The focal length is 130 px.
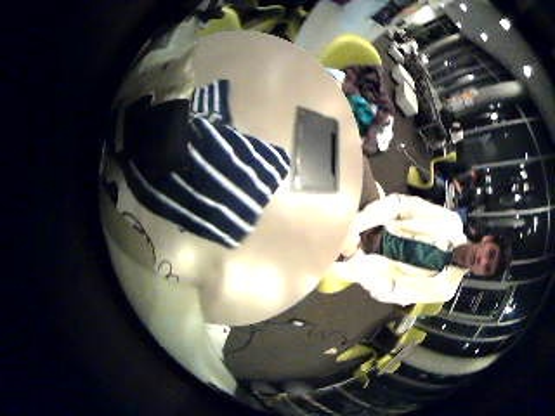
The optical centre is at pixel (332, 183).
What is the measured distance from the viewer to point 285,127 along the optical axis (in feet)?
0.961

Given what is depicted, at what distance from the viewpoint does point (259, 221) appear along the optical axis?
0.244 metres

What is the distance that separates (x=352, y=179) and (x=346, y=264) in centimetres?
42.9

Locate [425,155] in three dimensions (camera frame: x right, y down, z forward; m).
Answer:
(2.290, -0.690, 2.745)

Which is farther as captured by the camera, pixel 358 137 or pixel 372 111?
pixel 372 111

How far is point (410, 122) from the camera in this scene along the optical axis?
2.457 m

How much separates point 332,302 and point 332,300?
2.7cm

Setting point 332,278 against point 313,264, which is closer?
point 313,264

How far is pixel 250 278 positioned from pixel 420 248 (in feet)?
2.135

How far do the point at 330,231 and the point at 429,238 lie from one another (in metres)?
0.495

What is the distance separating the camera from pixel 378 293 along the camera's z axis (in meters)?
0.443

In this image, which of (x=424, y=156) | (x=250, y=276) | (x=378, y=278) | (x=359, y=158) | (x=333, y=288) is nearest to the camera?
(x=250, y=276)

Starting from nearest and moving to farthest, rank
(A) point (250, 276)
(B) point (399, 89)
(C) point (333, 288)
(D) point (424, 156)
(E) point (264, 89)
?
(A) point (250, 276) → (E) point (264, 89) → (C) point (333, 288) → (B) point (399, 89) → (D) point (424, 156)

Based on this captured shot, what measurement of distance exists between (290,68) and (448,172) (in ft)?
7.252

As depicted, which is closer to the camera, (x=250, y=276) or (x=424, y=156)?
(x=250, y=276)

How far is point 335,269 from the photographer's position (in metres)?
0.615

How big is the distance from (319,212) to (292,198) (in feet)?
0.262

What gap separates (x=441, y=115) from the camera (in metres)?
2.153

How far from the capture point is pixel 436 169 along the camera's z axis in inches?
67.14

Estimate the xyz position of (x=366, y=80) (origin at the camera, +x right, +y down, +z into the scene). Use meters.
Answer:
(0.174, -0.524, 0.544)

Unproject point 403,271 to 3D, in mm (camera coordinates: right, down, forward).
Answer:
(311, 390, 461)

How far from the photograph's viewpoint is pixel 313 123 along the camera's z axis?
0.333 metres

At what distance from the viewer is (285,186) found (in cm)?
28.2
